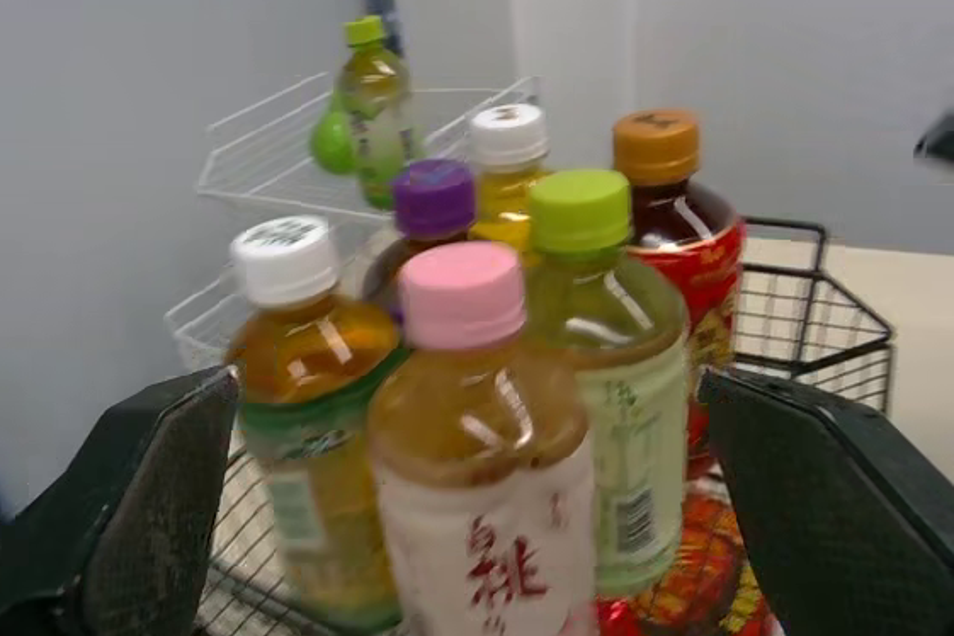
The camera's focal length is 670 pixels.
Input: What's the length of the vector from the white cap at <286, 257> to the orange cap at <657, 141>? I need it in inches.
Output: 5 inches
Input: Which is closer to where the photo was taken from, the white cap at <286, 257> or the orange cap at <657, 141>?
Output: the white cap
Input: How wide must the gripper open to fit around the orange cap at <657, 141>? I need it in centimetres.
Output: 3 centimetres
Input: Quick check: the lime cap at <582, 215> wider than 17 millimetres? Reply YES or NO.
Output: YES
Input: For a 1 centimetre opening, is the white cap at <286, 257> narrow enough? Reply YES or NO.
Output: NO
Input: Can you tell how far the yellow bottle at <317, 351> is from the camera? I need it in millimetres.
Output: 204 millimetres
